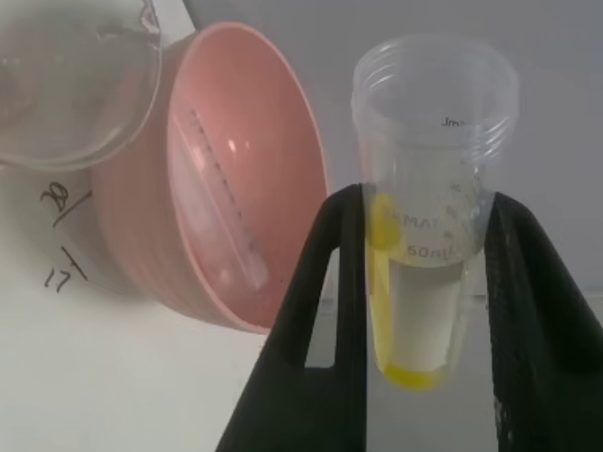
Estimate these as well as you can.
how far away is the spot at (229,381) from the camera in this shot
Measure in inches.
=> approx. 13.7 in
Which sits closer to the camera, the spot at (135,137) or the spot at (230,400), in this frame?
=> the spot at (135,137)
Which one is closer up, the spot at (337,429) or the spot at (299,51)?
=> the spot at (337,429)
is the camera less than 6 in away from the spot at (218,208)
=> no
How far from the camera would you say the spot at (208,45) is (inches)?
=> approx. 9.4 in
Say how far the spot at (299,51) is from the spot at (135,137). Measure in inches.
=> approx. 6.3 in
